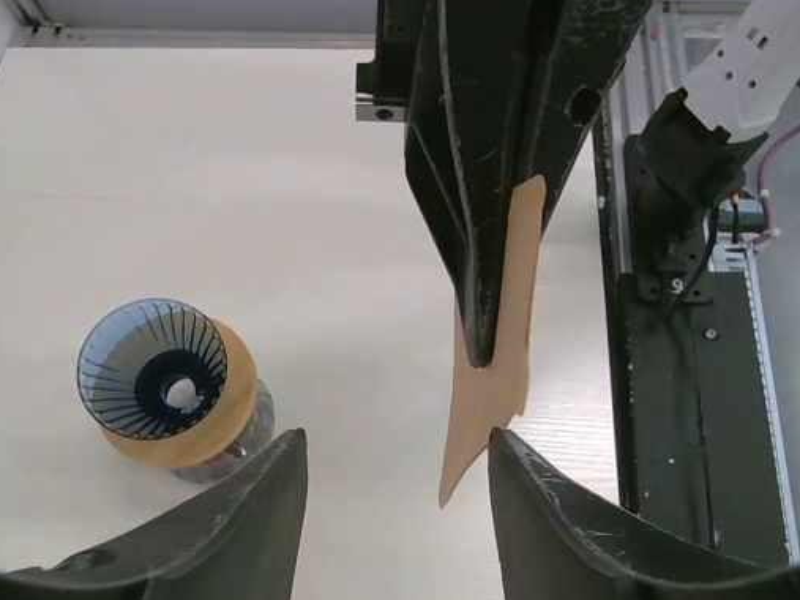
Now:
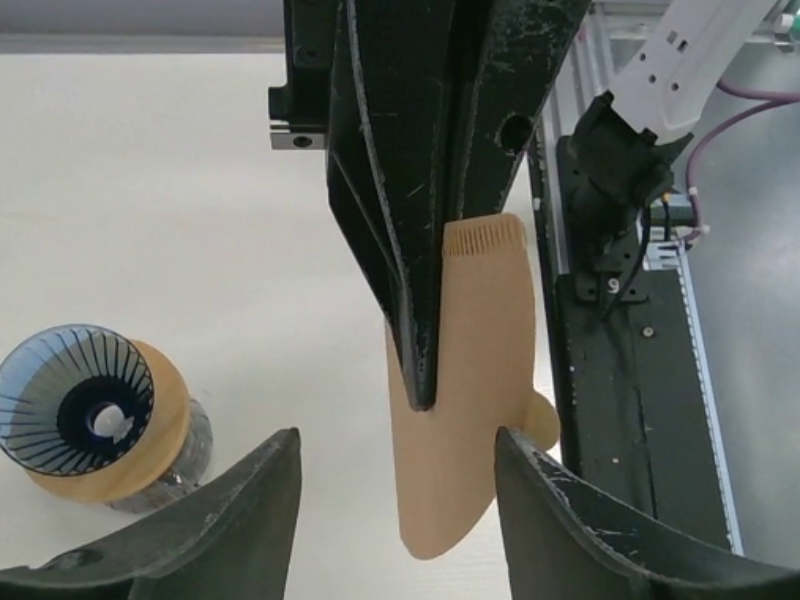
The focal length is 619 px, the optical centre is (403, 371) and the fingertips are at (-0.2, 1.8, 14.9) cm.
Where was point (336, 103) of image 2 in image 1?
[420, 75]
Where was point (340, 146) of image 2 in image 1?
[419, 117]
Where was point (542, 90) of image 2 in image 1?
[612, 65]
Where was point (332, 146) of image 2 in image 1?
[412, 117]
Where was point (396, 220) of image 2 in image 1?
[469, 183]
